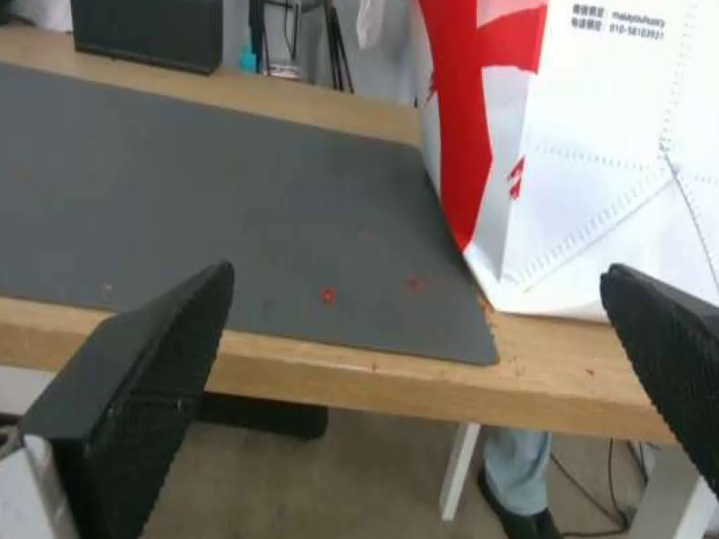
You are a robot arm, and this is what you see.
How far does the surface at (398, 158) lie from the point of view of this shot, in inches? Return JSON. -> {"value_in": 22.5}
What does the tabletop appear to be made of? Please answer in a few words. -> Light-coloured wood or wood-effect board
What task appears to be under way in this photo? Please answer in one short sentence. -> The gripper appears to be working at a table scattered with small red bits, possibly to clear them away.
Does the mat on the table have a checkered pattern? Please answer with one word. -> No
